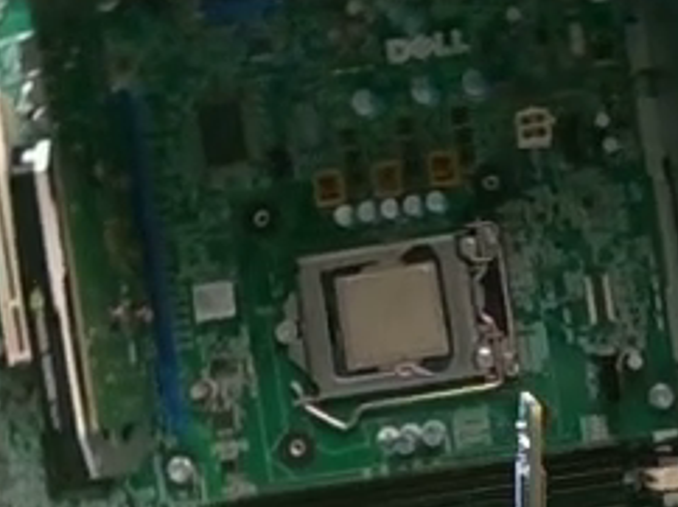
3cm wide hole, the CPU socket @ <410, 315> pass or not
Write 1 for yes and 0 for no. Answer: 0
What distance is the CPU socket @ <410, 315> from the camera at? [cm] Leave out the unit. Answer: 35.3
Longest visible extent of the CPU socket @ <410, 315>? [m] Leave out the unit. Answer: 0.072
